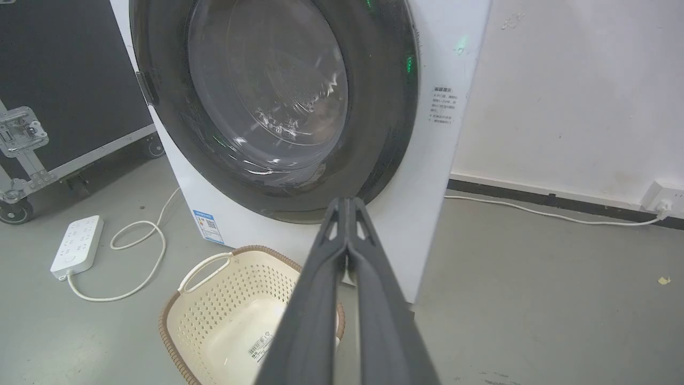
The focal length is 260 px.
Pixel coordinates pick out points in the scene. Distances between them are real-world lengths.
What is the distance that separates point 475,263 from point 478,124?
444 mm

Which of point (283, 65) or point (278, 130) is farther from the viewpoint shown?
point (278, 130)

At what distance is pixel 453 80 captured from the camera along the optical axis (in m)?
0.318

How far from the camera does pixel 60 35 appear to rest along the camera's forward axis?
0.789 meters

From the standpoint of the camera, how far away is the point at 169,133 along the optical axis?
51.8cm

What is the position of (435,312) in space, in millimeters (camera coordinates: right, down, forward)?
(223, 283, 603)

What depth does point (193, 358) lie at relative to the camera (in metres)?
0.453

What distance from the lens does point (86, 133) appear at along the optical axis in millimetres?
931

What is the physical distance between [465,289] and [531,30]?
0.703m

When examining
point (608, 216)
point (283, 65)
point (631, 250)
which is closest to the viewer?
point (283, 65)

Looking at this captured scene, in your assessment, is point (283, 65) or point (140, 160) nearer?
point (283, 65)

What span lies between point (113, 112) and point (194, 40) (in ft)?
2.843

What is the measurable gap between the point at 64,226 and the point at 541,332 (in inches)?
57.34

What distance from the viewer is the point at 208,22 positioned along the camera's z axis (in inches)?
16.64

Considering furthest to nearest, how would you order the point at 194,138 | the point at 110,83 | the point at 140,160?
the point at 140,160, the point at 110,83, the point at 194,138

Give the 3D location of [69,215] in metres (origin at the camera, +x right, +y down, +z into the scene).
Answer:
(-1.001, 0.092, 0.925)

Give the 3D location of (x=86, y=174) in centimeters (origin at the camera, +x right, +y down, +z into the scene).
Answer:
(-110.8, -7.1, 110.1)

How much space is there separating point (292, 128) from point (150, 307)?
22.09 inches

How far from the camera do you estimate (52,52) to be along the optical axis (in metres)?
0.779

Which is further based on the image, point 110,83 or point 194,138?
point 110,83

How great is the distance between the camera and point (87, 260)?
0.720 meters

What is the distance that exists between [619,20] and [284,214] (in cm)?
93.1

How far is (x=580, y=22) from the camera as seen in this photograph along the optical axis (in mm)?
624
